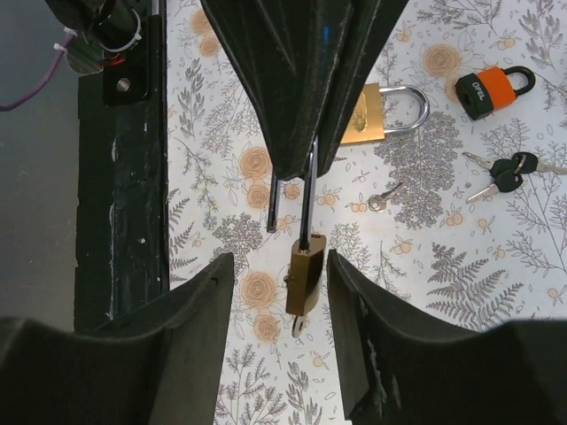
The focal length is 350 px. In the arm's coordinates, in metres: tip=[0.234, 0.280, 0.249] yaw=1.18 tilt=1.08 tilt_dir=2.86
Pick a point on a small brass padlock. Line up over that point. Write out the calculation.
Small brass padlock: at (365, 127)
Where the gripper would land: (325, 277)
Offset right in the image ~ 0.048 m
Offset up in the image ~ 0.158 m
Image right, in the arm's axes = (cos(yaw), sin(yaw)) = (cos(1.18), sin(1.18)) = (0.381, 0.925)
Image up, in the arm's axes = (-sin(yaw), cos(yaw)) = (-0.925, 0.381)
Move = offset right * image right + offset up * image up = 0.048 * (0.381, 0.925) + 0.158 * (-0.925, 0.381) = (-0.128, 0.105) m
New position = tip + move = (0.234, 0.280) + (-0.128, 0.105) = (0.106, 0.385) m
Length of the move = sqrt((-0.128)**2 + 0.105**2) = 0.166 m
Lined up before the move (within 0.02 m)? 0.166 >= 0.02, so no
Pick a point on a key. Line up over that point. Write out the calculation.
Key: at (507, 181)
Where the gripper would land: (325, 277)
Offset right in the image ~ 0.182 m
Offset up in the image ~ 0.091 m
Image right, in the arm's axes = (cos(yaw), sin(yaw)) = (cos(1.18), sin(1.18)) = (0.381, 0.925)
Image up, in the arm's axes = (-sin(yaw), cos(yaw)) = (-0.925, 0.381)
Move = offset right * image right + offset up * image up = 0.182 * (0.381, 0.925) + 0.091 * (-0.925, 0.381) = (-0.015, 0.203) m
New position = tip + move = (0.234, 0.280) + (-0.015, 0.203) = (0.219, 0.483) m
Length of the move = sqrt((-0.015)**2 + 0.203**2) = 0.204 m
Lined up before the move (within 0.02 m)? 0.204 >= 0.02, so no
